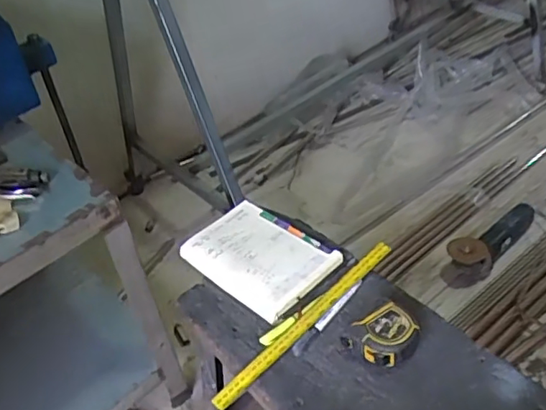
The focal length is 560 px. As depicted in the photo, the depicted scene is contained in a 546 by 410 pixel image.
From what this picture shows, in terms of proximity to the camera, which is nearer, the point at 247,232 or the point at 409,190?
the point at 247,232

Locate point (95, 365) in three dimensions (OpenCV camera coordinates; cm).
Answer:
(-34.2, 31.0, 108.9)

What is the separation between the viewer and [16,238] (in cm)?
74.3

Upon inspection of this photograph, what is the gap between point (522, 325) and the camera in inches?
45.41

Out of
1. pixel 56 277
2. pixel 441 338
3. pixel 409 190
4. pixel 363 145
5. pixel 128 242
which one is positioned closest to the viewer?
pixel 441 338

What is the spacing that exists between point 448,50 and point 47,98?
4.255ft

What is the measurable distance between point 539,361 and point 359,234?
0.468 m

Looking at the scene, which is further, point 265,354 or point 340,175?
point 340,175

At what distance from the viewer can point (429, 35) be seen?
1665mm

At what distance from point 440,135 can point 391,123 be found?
14.7 centimetres

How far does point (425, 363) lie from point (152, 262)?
886 mm

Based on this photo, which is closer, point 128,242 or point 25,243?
point 25,243

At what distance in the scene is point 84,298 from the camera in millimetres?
1194

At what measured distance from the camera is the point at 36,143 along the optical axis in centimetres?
89.4

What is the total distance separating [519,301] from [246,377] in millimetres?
724

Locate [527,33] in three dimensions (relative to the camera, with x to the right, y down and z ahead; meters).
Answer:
(0.785, -0.528, 1.739)

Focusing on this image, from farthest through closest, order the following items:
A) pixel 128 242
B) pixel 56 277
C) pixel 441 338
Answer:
pixel 56 277
pixel 128 242
pixel 441 338

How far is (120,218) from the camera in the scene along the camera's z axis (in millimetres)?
806

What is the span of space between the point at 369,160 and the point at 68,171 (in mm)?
937

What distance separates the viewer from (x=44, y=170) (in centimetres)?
84.0

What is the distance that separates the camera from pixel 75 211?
0.777 m

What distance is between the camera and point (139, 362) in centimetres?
107.3

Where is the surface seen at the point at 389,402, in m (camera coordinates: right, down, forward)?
(0.139, 0.236, 0.677)
